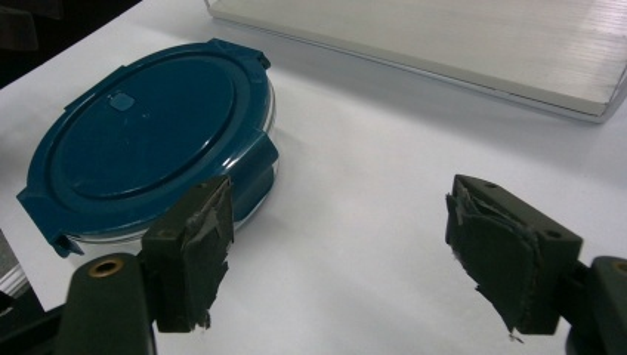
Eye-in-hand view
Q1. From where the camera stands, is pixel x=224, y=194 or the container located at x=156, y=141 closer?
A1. Between pixel x=224, y=194 and the container located at x=156, y=141, the one closer to the camera is pixel x=224, y=194.

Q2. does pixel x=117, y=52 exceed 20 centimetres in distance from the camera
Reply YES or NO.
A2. YES.

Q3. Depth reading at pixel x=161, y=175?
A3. Along the camera's viewing axis, pixel x=161, y=175 is 15.6 centimetres out.

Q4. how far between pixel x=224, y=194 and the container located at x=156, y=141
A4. The container located at x=156, y=141 lies at a distance from pixel x=224, y=194 of about 9.9 centimetres.

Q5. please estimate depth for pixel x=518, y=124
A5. The z-distance from the camera to pixel x=518, y=124 is 20.9 centimetres.

